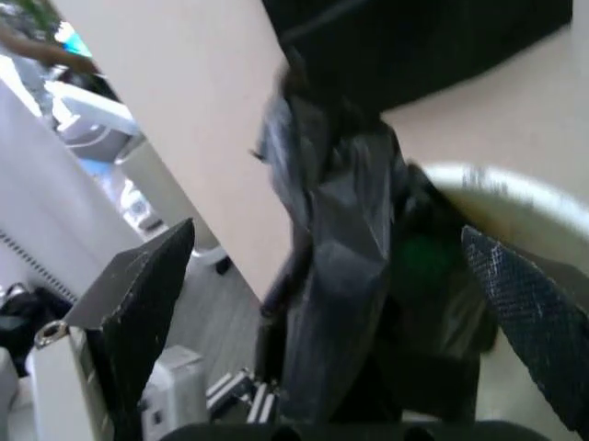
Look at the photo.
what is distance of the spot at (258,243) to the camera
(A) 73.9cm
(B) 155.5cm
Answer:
A
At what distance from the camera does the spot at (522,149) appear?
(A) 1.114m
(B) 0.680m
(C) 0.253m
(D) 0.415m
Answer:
D
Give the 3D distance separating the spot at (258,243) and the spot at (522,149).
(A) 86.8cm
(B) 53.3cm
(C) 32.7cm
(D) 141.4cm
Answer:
B
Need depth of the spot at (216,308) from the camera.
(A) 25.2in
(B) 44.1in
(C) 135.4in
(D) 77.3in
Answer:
B
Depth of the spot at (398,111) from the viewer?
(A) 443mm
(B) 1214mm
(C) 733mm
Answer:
A
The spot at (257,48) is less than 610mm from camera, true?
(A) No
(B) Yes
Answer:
B
